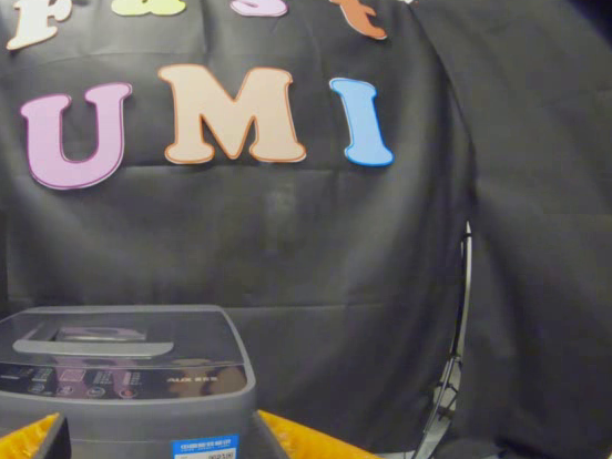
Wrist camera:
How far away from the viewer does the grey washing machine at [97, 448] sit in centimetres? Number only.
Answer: 20.1
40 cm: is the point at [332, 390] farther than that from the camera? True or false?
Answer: true
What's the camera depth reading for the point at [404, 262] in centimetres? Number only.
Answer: 93.7
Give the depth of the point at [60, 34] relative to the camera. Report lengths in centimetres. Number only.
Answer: 70.4
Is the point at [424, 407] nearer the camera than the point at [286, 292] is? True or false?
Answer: false
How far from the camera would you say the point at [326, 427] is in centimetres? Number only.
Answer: 84.6
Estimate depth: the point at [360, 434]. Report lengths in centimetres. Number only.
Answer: 88.7
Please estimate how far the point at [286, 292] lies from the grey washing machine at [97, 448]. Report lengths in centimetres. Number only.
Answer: 63.6
